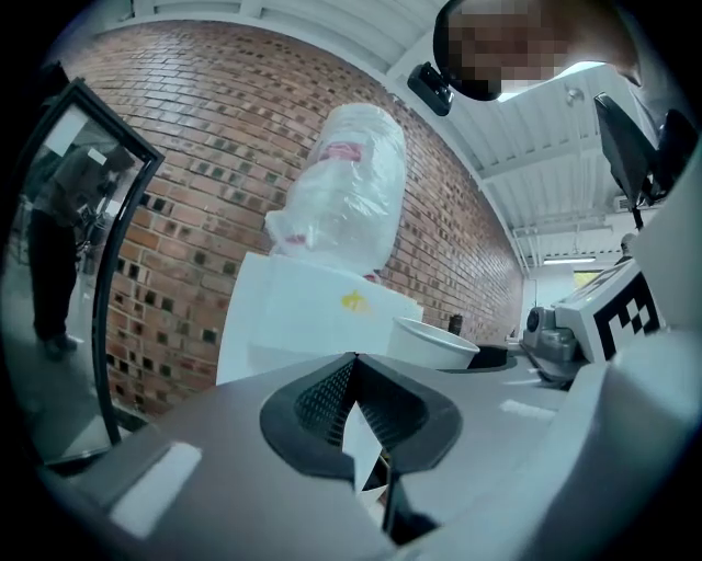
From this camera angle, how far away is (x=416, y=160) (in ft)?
2.982

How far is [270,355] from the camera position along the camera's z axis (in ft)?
0.517

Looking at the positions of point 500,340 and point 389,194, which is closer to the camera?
point 389,194

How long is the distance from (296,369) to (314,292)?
10.6 cm

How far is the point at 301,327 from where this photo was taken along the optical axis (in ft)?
0.570

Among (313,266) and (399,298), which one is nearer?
(313,266)

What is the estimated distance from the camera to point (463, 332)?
118.9cm

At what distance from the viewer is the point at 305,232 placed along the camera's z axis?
25.0cm

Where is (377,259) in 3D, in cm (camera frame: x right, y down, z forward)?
(5.1, -4.1, 33.1)

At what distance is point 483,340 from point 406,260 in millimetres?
1524

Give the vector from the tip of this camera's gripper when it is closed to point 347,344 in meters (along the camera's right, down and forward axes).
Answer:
(-0.015, 0.029, 0.090)

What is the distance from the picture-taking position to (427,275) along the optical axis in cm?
92.1

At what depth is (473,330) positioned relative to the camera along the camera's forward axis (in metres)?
1.298

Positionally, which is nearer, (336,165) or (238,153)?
(336,165)

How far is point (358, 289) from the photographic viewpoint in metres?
0.210

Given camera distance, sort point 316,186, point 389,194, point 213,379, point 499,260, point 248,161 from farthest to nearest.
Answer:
point 499,260, point 248,161, point 213,379, point 389,194, point 316,186

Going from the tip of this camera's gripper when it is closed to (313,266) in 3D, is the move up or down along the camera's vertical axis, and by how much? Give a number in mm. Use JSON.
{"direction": "up", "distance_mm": 67}

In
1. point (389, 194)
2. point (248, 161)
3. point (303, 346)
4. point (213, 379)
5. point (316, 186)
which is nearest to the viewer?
point (303, 346)

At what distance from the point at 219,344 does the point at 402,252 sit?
33.79 inches

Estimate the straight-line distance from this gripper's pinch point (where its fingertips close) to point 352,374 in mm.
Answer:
16

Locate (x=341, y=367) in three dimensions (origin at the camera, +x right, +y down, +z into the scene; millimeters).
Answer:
(-7, 53, 92)

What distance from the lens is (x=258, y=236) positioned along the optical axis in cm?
49.7

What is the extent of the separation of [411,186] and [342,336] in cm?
98.6

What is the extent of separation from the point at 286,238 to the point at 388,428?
0.843 feet

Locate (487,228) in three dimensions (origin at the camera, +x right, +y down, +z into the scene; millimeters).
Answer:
(1539, -581, 1538)

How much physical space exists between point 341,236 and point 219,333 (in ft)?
1.656

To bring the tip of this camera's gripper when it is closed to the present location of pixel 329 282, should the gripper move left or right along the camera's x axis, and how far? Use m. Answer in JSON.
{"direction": "left", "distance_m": 0.035}
